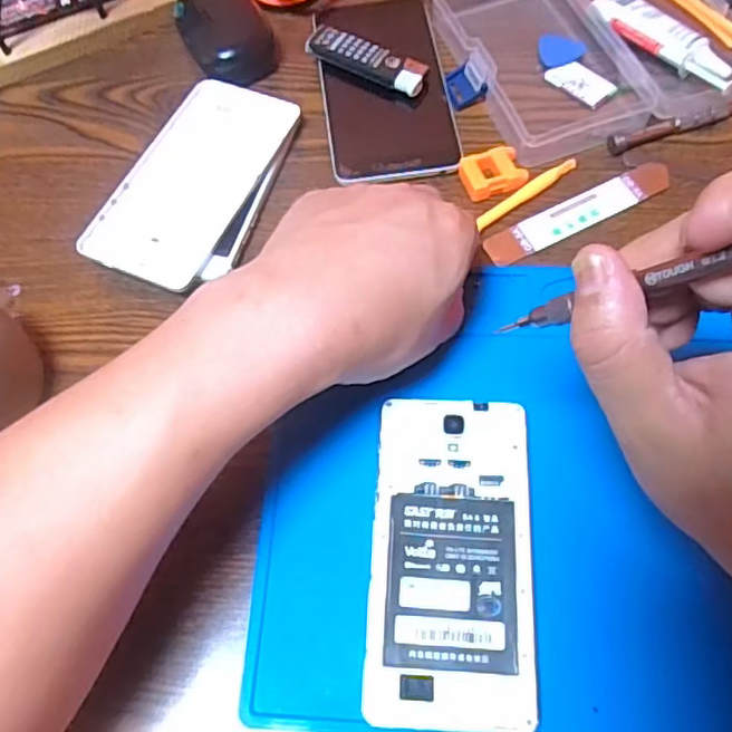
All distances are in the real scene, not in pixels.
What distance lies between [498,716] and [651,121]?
33.9 centimetres

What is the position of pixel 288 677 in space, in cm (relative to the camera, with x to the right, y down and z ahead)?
(-3.3, 13.3, 29.0)

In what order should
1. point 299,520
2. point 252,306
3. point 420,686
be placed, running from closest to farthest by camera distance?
point 252,306, point 420,686, point 299,520

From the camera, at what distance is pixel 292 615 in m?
0.30

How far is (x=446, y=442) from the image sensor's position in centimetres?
32.1

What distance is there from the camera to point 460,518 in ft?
1.02

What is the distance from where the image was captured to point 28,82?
1.515ft

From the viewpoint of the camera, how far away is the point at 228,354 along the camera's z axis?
0.23m

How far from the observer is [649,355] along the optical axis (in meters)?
0.20

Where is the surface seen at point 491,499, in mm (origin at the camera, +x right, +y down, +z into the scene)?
(57, 61, 311)

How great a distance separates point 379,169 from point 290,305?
0.18 m

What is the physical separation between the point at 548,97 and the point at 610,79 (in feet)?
0.14

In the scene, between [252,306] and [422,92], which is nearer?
[252,306]

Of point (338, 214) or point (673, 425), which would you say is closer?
point (673, 425)

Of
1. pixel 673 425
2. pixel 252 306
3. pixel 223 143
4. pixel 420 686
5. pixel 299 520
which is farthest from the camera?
pixel 223 143

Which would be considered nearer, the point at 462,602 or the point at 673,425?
the point at 673,425

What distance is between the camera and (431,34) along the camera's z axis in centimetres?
44.9

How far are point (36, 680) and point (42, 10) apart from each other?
427 millimetres

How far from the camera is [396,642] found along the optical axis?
28.8 centimetres

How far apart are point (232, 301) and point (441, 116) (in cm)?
23.8

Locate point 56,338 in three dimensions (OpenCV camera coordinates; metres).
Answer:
(-0.168, -0.015, 0.370)

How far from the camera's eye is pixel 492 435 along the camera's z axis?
1.057 ft

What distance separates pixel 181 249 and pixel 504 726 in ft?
0.93
